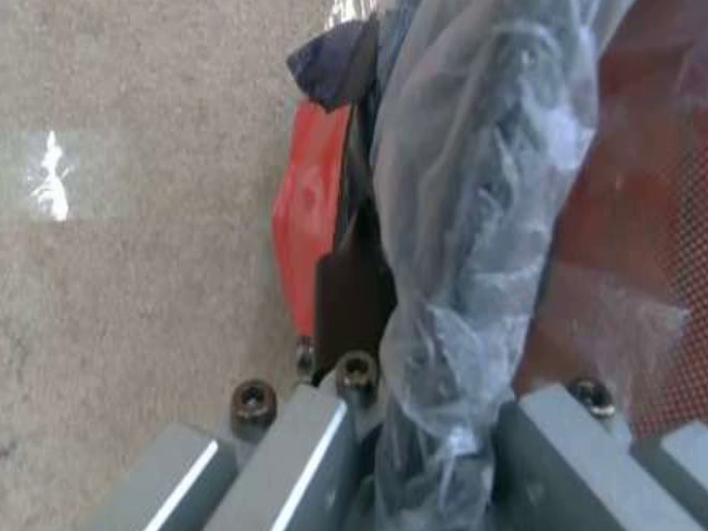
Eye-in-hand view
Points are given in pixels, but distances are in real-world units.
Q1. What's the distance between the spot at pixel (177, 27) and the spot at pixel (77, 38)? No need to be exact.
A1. They're about 6 cm apart.

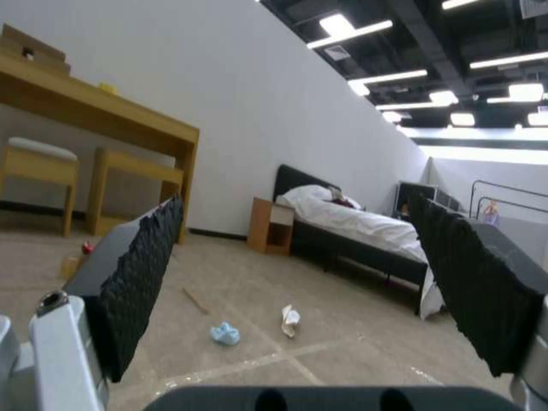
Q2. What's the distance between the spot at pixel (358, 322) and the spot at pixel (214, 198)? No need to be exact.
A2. They're about 189 cm apart.

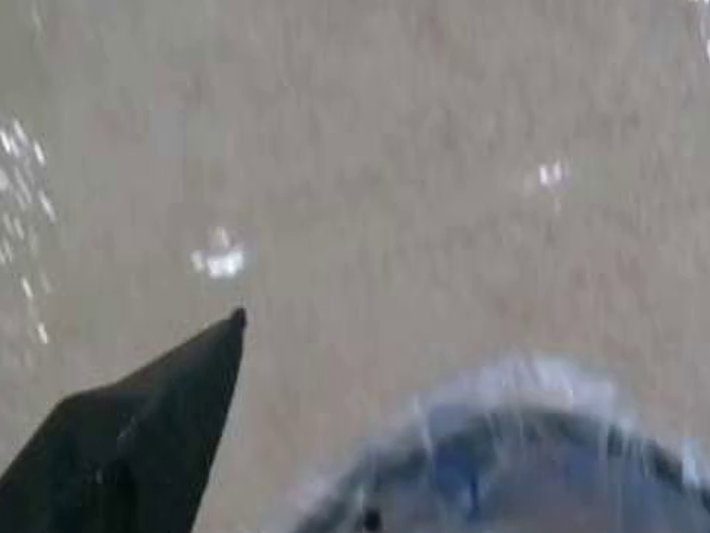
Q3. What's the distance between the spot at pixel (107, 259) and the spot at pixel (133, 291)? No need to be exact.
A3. They're about 3 cm apart.

